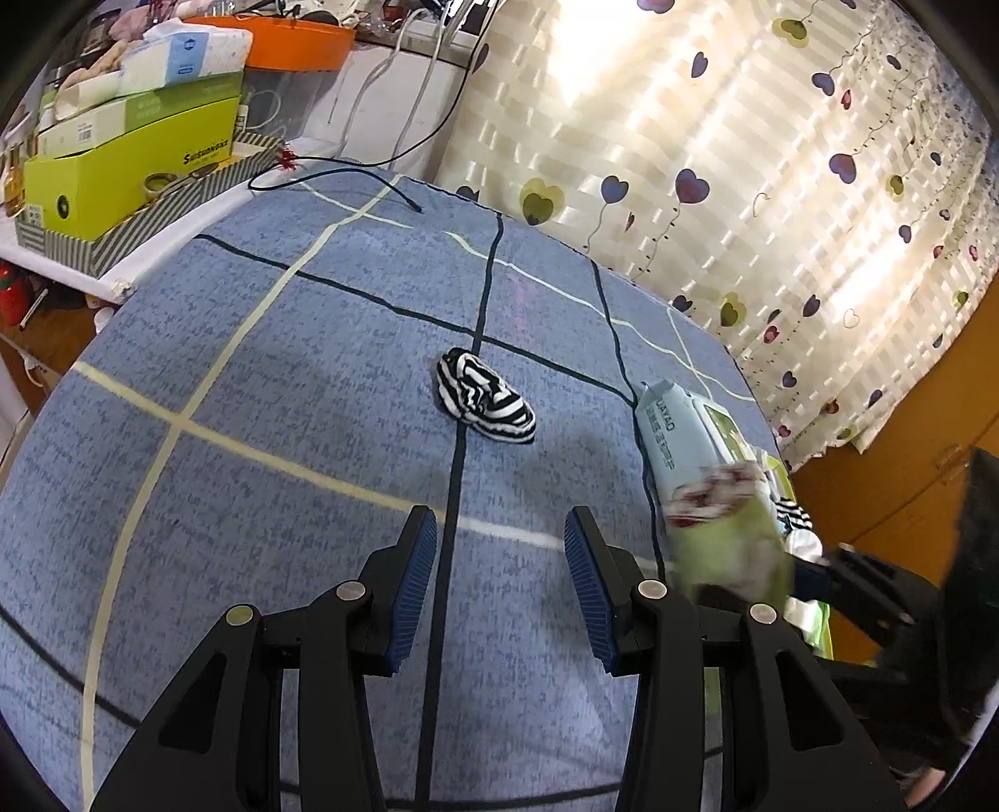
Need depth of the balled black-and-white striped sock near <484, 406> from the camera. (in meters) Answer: That's 0.239 meters.
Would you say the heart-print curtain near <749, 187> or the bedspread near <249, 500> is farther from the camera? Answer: The heart-print curtain.
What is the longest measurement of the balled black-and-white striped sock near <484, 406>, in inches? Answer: I make the balled black-and-white striped sock near <484, 406> about 3.2 inches.
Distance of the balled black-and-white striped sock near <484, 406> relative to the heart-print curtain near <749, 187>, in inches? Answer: Around 24.7 inches, point to point.
